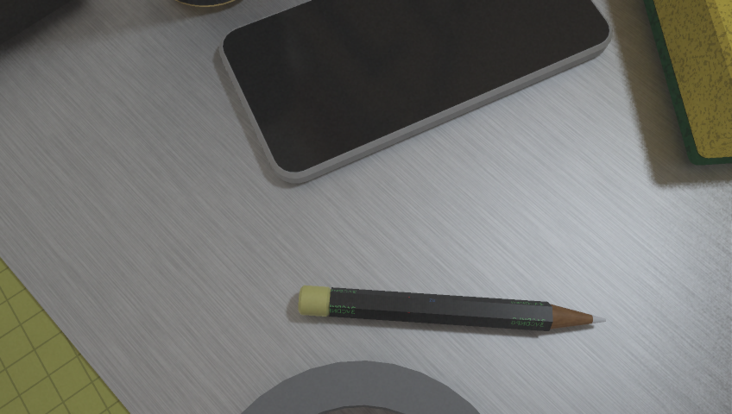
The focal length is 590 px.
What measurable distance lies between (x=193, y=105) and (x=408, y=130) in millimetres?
91

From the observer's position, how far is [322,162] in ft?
0.760

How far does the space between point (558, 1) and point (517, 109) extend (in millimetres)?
53

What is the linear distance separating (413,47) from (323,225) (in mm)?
85

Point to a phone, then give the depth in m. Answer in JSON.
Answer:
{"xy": [393, 69], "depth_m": 0.246}

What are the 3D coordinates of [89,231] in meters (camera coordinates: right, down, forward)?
(-0.107, 0.009, 0.229)

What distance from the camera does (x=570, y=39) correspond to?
25.2 centimetres

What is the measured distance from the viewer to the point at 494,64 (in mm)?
248

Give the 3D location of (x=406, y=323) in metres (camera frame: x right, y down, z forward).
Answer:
(0.015, 0.043, 0.219)

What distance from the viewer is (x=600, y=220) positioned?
0.233 metres

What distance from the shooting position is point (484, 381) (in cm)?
21.2

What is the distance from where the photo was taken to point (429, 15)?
0.839 feet

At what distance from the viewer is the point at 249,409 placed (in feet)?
0.607

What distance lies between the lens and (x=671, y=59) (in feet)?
0.818

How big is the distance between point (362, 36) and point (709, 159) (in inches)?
5.88

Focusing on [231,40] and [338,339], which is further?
[231,40]

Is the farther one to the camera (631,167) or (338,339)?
(631,167)
